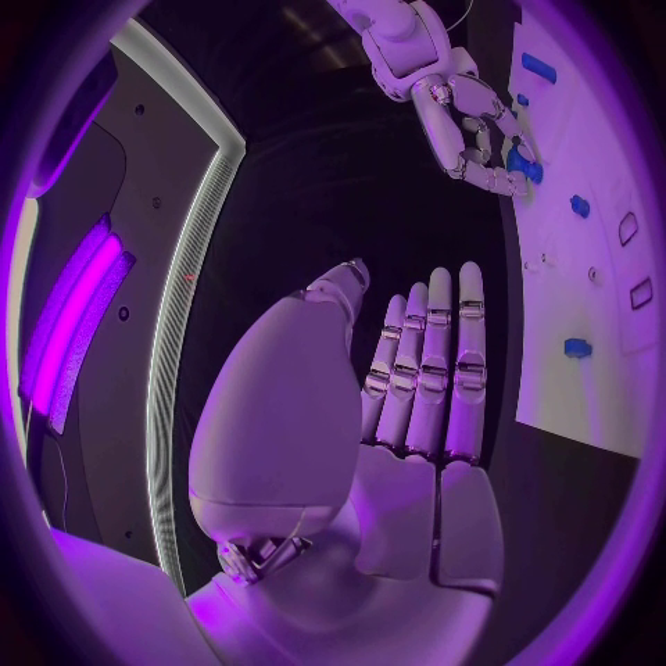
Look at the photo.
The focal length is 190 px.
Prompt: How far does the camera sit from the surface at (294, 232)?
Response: 85.6 cm.

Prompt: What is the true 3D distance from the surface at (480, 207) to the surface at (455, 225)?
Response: About 13.1 cm.

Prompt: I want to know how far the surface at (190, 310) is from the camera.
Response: I'd estimate 120.1 cm.

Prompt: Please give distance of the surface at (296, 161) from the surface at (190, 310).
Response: ~115.6 cm

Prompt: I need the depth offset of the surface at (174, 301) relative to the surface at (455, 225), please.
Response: 56.5 cm more distance.

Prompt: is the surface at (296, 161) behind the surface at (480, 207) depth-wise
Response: Yes.

